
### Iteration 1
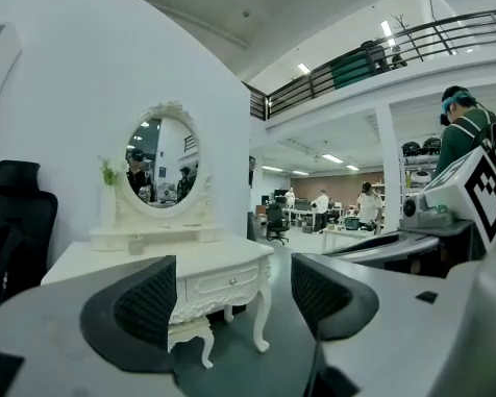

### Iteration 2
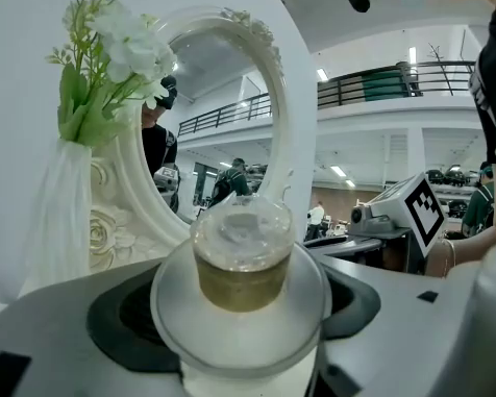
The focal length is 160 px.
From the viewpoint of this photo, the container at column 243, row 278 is 7.5 centimeters away.
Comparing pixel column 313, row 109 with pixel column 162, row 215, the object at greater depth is pixel column 313, row 109.
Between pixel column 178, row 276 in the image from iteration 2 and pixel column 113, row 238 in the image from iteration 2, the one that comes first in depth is pixel column 178, row 276 in the image from iteration 2.
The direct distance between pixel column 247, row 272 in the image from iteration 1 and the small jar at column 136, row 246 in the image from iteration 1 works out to 52.0 centimeters.
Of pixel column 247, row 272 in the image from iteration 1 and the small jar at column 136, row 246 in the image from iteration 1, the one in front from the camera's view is the small jar at column 136, row 246 in the image from iteration 1.
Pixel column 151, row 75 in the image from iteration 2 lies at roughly 9.3 centimeters from the camera.
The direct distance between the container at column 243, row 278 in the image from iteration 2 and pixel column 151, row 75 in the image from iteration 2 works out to 16.1 centimeters.
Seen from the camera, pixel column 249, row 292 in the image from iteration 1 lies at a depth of 73.8 centimeters.
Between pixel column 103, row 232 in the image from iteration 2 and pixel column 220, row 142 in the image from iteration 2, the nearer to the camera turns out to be pixel column 103, row 232 in the image from iteration 2.
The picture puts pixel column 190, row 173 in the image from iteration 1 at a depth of 97.8 centimeters.
